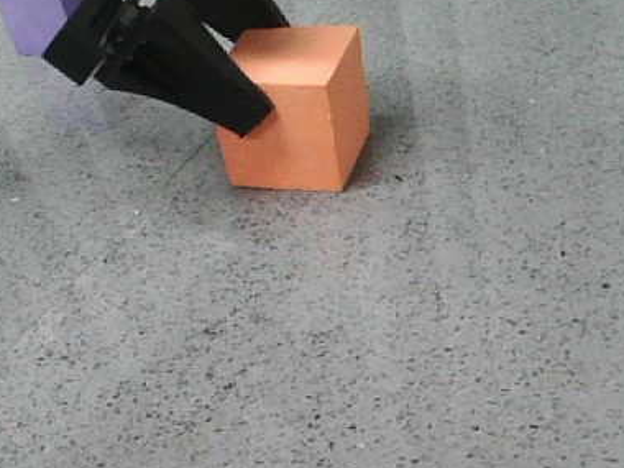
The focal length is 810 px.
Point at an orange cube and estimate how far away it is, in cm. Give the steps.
Position in the image: (306, 146)
Edges: (293, 28), (293, 188)
Apparent size = 188 - 28 = 160 px
Real size ≈ 7.9 cm
Distance = focal length · real size / apparent size = 810 · 7.9 / 160 = 40.0 cm
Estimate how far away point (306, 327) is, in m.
0.346
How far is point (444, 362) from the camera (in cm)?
32.0
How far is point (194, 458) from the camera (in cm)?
30.3
